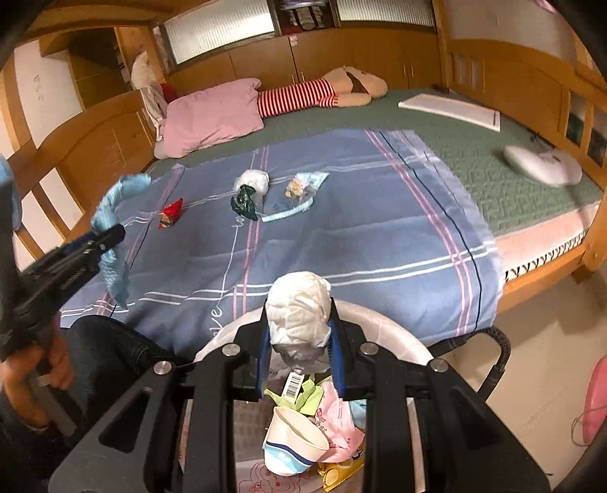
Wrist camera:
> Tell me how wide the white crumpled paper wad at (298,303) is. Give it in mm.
Something like 26 millimetres.
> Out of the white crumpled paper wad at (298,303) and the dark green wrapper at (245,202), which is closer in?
Looks like the white crumpled paper wad.
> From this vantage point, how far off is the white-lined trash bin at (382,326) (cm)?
That's 20.1 centimetres.
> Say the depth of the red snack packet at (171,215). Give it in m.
0.512 metres, roughly.
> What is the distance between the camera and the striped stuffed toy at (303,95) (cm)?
It's 100.5 centimetres away.
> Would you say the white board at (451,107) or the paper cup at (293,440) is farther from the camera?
My answer is the white board.
